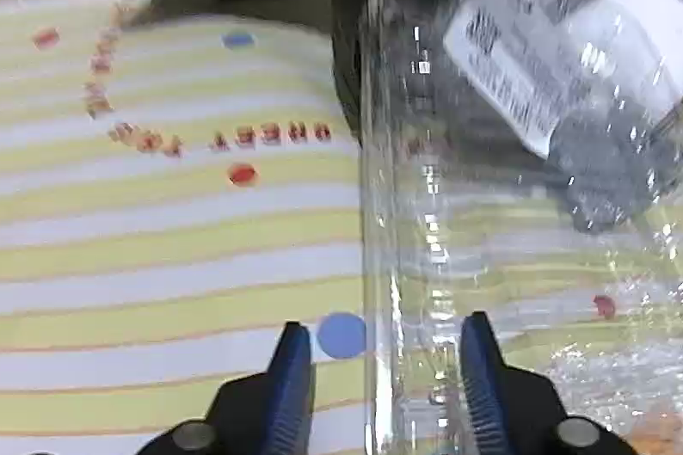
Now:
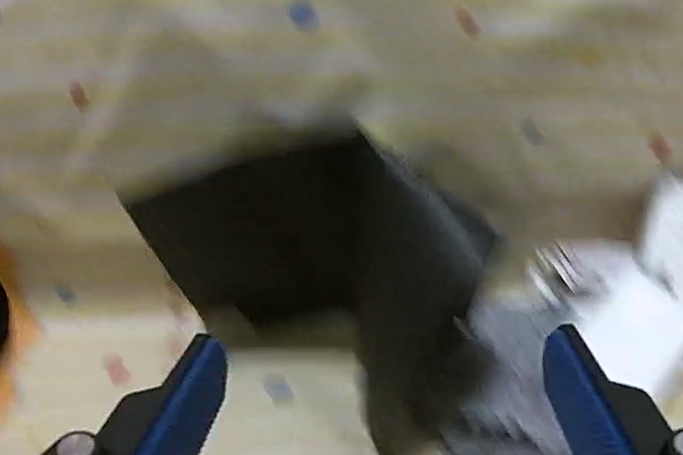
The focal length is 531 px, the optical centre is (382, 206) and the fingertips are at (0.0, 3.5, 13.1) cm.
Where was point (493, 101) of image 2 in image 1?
out of view
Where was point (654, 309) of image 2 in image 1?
[669, 10]
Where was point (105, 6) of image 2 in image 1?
out of view
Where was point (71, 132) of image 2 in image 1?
out of view
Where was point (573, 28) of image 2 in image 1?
out of view
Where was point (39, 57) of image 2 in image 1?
out of view
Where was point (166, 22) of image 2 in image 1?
out of view
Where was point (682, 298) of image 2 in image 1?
out of view
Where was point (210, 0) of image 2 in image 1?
out of view
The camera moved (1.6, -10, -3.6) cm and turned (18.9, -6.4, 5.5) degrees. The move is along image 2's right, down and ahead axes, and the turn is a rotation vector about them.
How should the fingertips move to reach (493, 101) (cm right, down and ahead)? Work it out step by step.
Same point in image 1: out of view, so can't triangulate
Depth by eye ≈ 31.9 cm
Right of the camera ≈ 6.8 cm
Down from the camera ≈ -6.5 cm
Offset = (right, down, depth) − fingertips = (6.8, -6.5, 31.9) − (0.0, 3.5, 13.1) = (6.8, -10.0, 18.8) cm
Between the fingers? no
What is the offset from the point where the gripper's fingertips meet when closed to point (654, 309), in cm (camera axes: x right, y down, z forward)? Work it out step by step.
Same point in image 1: (669, 10)
Lens distortion: too large to triangulate
Depth by eye ≈ 28.7 cm
Right of the camera ≈ 16.4 cm
Down from the camera ≈ 6.2 cm
Offset = (right, down, depth) − fingertips = (16.4, 6.2, 28.7) − (0.0, 3.5, 13.1) = (16.4, 2.7, 15.6) cm
Between the fingers? no
